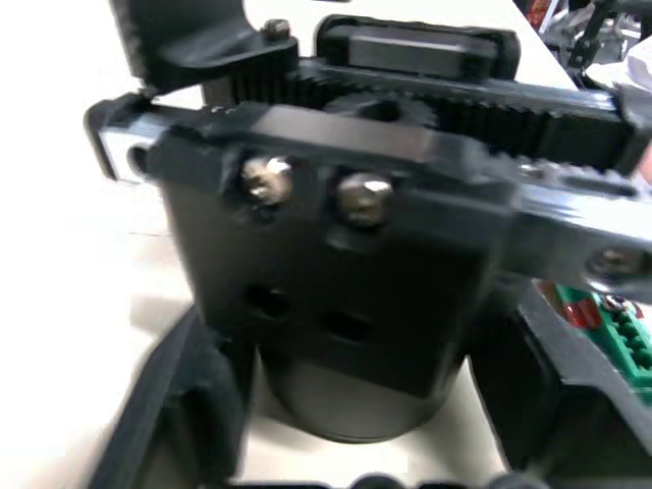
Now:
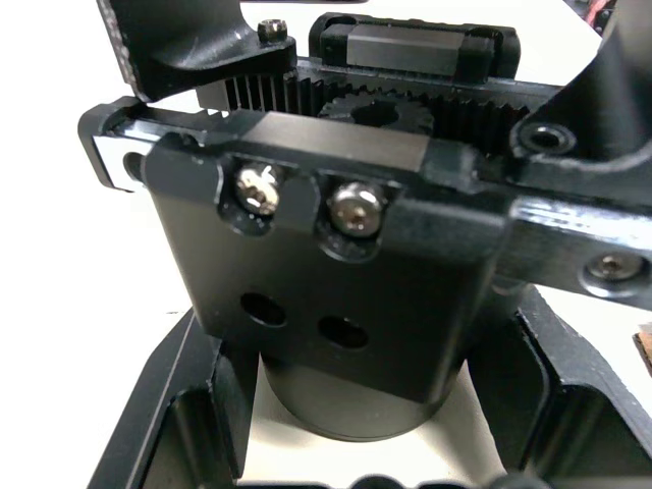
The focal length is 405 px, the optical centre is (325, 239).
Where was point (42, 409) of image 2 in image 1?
[17, 294]
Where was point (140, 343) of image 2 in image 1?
[106, 254]
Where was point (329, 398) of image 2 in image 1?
on the gripper
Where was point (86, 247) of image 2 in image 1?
[65, 179]
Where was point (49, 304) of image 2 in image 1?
[29, 219]
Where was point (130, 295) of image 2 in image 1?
[101, 218]
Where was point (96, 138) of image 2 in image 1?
moved
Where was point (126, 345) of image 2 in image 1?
[94, 254]
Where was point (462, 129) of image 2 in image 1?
on the gripper
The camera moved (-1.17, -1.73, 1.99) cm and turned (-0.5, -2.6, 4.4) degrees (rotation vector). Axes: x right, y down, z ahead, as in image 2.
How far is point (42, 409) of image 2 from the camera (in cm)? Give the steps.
Same point in image 1: (17, 294)
Lens distortion: small
Corrected for the turn = (17, 294) rotated by (0.5, 2.6, -4.4) degrees = (50, 311)
Disparity in y = 311 - 409 = -98 px
Pixels from centre = 311 - 239 = 72 px
Depth = (focal length * move down - pixels from centre * move ahead) / disparity = (405 * (-1.73) - 72 * 1.99) / (-98) = (-700.65 - 143.28) / (-98) = -843.93 / (-98) = 8.6 cm
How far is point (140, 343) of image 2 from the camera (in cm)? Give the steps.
Same point in image 1: (106, 254)
Lens distortion: small
Corrected for the turn = (106, 254) rotated by (0.5, 2.6, -4.4) degrees = (131, 266)
Disparity in y = 266 - 343 = -77 px
Pixels from centre = 266 - 239 = 27 px
Depth = (focal length * move down - pixels from centre * move ahead) / disparity = (405 * (-1.73) - 27 * 1.99) / (-77) = (-700.65 - 53.73) / (-77) = -754.38 / (-77) = 9.8 cm
